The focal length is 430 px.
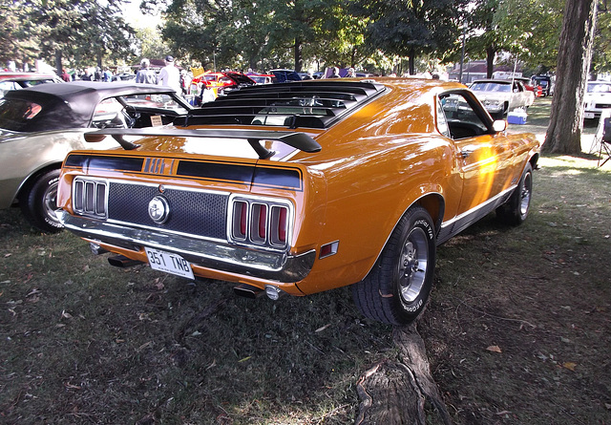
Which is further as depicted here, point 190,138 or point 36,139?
point 36,139

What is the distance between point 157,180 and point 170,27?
42.9 m

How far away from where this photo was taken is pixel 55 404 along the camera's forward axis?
2104mm

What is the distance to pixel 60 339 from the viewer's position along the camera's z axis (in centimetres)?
265

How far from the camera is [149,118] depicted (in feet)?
17.4

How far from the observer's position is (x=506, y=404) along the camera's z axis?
2.12m

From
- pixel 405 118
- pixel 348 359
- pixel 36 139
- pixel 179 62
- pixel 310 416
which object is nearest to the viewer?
pixel 310 416

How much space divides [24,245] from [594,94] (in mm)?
18335

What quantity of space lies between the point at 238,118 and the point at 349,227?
1420 mm

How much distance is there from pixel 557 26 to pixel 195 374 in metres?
21.7

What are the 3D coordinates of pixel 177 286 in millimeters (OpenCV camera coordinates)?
(-1006, 583, 3332)

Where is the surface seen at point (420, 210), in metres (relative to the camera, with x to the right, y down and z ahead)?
(0.71, -0.01, 2.63)

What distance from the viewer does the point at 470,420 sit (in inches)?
79.6

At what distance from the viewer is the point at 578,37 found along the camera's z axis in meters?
8.38

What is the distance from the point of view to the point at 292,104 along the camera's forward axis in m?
3.05

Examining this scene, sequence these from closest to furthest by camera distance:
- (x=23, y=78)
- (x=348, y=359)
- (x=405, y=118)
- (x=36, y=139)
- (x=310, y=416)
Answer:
(x=310, y=416), (x=348, y=359), (x=405, y=118), (x=36, y=139), (x=23, y=78)

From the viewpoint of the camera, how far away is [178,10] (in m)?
40.3

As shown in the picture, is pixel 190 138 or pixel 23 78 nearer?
pixel 190 138

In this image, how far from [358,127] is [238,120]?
937 millimetres

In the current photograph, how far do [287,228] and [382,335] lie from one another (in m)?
1.15

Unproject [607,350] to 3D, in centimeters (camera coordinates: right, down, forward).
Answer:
(181, 82, 255)

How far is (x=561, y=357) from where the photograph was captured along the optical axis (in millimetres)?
2482

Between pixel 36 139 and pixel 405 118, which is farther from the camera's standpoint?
pixel 36 139
